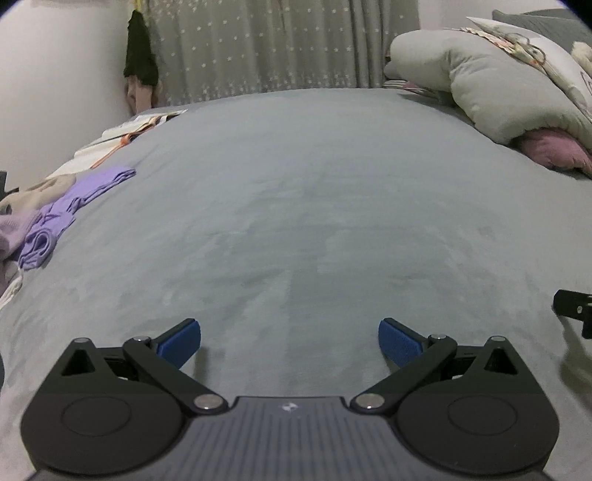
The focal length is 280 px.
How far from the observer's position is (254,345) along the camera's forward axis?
156 mm

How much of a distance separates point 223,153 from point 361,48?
2049mm

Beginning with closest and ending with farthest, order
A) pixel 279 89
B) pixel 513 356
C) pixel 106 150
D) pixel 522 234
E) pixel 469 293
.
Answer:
pixel 513 356 → pixel 469 293 → pixel 522 234 → pixel 106 150 → pixel 279 89

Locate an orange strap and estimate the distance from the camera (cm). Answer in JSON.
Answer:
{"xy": [125, 140], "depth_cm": 73.7}

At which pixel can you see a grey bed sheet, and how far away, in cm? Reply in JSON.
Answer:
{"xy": [296, 207], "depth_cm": 27.2}

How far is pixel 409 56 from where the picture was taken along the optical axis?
714 mm

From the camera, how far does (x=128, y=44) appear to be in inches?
57.14

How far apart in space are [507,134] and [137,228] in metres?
0.709

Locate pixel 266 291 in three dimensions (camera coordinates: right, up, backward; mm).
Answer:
(-16, -25, -189)

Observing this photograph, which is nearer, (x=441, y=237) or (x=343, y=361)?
(x=343, y=361)

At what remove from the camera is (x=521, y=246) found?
19.6cm

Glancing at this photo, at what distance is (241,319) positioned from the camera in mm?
172

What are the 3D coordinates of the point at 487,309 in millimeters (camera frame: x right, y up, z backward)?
(140, -38, -154)

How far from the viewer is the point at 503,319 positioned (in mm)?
144

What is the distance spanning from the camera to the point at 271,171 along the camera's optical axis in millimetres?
352

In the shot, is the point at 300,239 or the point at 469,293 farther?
the point at 300,239

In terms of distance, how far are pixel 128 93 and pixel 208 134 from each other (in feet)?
6.445

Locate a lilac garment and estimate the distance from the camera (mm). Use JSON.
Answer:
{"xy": [56, 218], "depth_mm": 323}

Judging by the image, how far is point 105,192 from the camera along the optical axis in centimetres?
39.1

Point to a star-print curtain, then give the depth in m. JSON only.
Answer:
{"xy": [266, 48], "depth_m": 1.741}

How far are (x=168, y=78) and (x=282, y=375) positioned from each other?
2592mm
